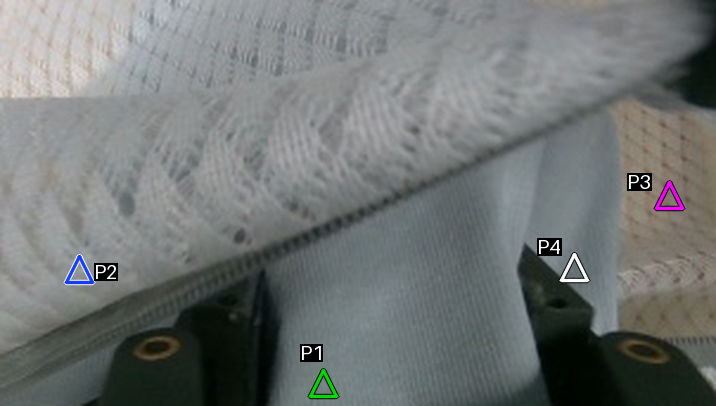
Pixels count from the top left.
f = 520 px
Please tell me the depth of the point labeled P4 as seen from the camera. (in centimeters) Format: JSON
{"answer_cm": 12.7}
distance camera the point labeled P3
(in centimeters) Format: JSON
{"answer_cm": 16.1}
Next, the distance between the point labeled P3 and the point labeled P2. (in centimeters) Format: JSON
{"answer_cm": 16.1}
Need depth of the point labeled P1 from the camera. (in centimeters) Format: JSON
{"answer_cm": 7.1}
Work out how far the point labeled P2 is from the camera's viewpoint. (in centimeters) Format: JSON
{"answer_cm": 7.9}
